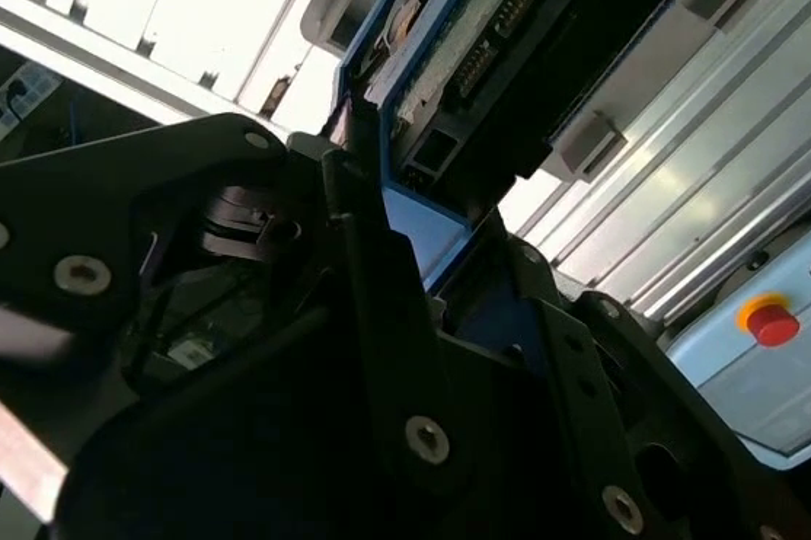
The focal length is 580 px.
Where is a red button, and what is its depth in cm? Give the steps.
Position in the image: (772, 325)
Edges: (760, 307), (785, 341)
Apparent span = sqrt((785 - 760)**2 + (341 - 307)**2) = 42 px
True span ~ 2.8 cm
Distance = focal length * true span / apparent span = 580 * 2.8 / 42 = 38.7 cm
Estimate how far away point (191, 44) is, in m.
0.34
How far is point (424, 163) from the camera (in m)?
0.13
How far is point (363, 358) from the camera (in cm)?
7.3
